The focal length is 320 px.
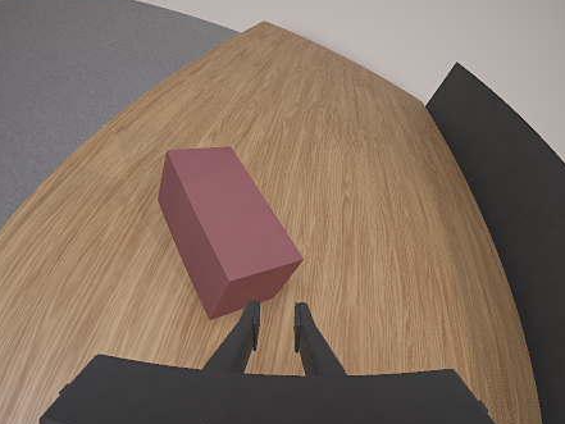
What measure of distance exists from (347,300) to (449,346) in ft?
0.459

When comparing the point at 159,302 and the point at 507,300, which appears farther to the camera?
the point at 507,300

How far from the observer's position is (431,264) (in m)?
0.391

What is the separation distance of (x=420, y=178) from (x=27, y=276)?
1.975ft

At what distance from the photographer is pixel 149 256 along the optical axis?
0.240 meters

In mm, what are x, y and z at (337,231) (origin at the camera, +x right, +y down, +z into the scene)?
(62, 21, 357)

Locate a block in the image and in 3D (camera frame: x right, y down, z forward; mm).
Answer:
[224, 229], at (-39, 12, 214)

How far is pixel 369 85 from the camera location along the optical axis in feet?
2.952

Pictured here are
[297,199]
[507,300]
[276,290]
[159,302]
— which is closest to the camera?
[159,302]

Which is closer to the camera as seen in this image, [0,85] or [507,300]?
[507,300]

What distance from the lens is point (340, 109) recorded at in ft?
2.070

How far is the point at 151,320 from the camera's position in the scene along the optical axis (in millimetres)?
206

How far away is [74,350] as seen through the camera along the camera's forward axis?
16.6cm

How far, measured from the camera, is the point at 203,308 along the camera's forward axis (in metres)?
0.230

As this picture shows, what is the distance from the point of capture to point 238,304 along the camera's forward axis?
0.753 feet

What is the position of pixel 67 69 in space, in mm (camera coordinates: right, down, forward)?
(-1686, -1156, 1974)

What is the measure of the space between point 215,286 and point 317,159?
11.30 inches

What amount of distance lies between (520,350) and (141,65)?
9.687 feet
